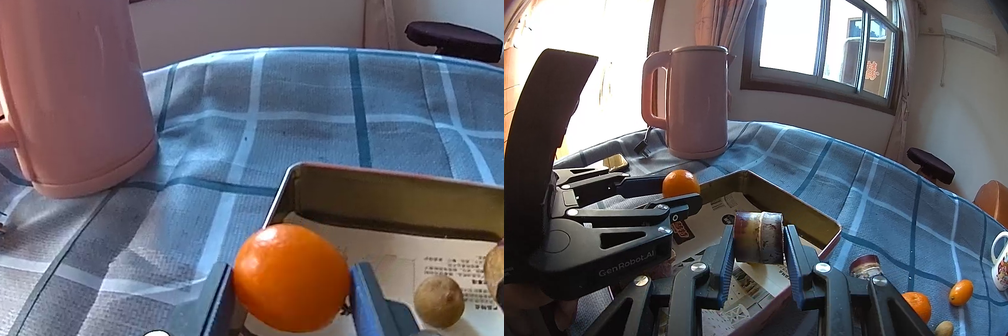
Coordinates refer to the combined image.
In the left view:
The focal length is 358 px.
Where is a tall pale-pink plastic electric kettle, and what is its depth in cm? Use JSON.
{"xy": [68, 57], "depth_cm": 22.3}
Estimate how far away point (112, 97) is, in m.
0.263
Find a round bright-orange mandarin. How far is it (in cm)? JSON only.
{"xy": [290, 277], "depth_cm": 10.5}
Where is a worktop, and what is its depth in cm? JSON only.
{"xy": [419, 110], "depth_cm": 33.9}
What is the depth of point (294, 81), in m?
0.358
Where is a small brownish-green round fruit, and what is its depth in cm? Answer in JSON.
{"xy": [439, 301], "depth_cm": 15.5}
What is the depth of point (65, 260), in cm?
19.8
